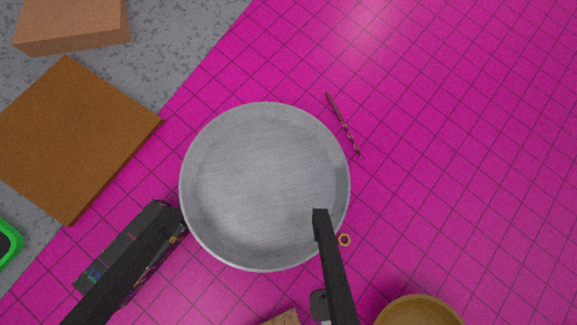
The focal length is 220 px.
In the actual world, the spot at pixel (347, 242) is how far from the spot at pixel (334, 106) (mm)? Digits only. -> 120
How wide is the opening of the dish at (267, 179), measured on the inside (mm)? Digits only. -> 125
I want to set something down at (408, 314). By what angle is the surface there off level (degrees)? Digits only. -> 4
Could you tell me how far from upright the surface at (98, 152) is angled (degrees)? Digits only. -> 90
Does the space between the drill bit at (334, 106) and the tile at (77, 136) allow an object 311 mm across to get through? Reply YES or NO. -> NO
